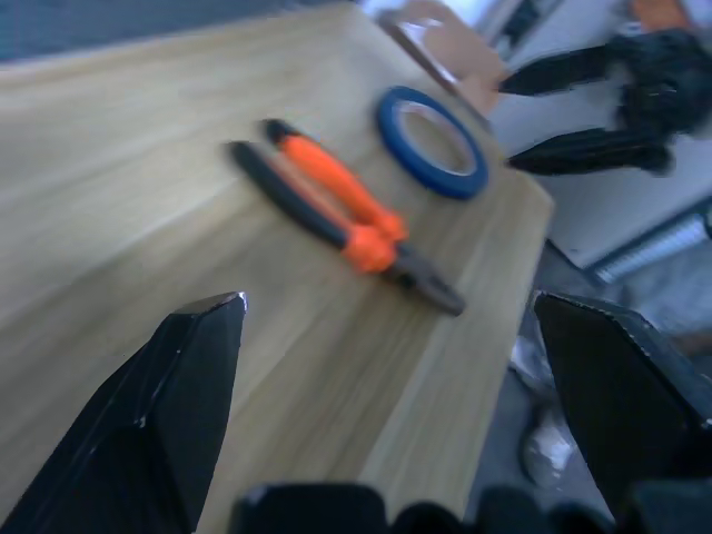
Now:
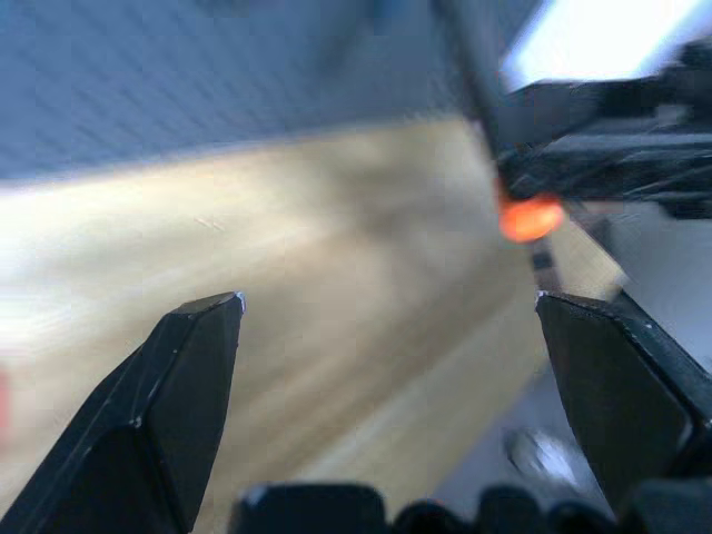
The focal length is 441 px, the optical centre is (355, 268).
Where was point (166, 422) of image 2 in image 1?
on the gripper
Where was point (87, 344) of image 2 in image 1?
out of view
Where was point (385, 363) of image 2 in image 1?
[299, 448]
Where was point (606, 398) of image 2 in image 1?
on the gripper
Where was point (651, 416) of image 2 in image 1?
on the gripper
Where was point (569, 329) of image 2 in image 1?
on the gripper
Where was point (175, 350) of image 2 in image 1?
on the gripper
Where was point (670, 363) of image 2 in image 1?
on the gripper
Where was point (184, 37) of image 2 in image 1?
out of view
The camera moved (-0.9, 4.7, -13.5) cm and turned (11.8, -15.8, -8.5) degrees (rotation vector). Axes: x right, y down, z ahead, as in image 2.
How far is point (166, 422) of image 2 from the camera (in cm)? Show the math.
In image 1: it moves with the camera, so can't triangulate
Estimated depth: about 6.5 cm
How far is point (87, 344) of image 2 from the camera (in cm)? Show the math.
In image 1: out of view, so can't triangulate
Estimated depth: about 22.7 cm
